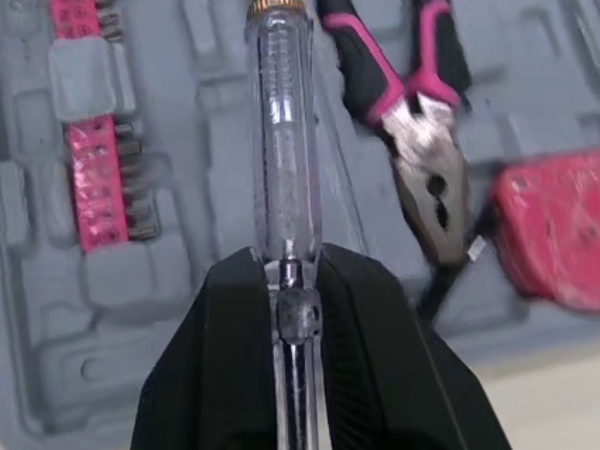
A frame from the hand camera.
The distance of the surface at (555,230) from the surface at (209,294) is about 6 inches.
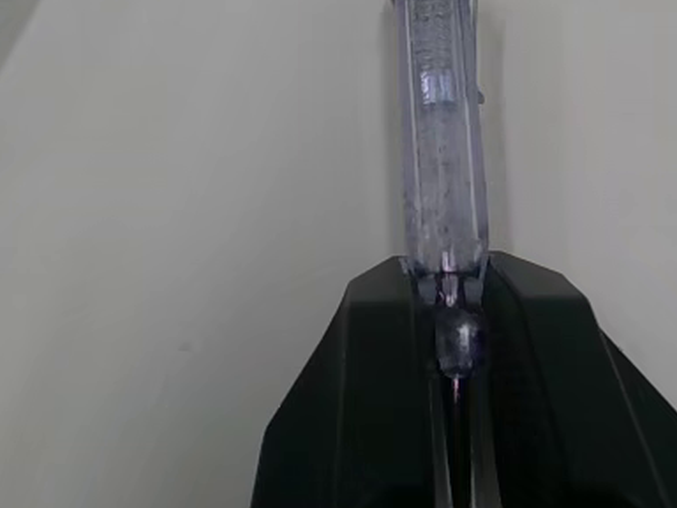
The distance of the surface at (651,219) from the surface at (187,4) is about 4 inches.
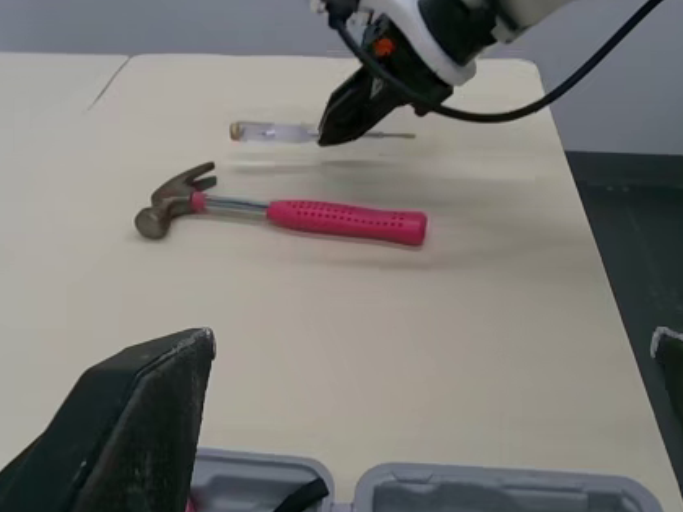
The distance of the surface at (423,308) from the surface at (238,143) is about 9 inches.
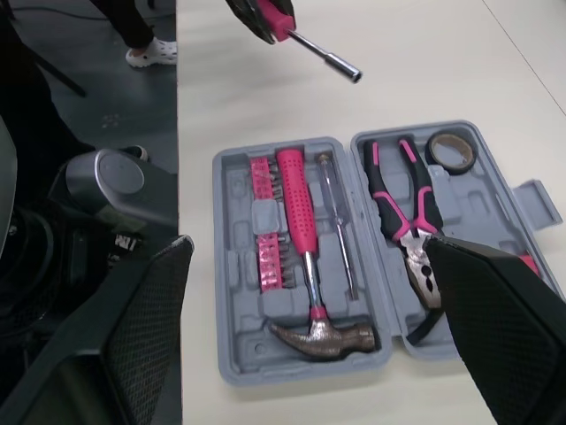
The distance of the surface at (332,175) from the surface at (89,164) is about 11 inches.
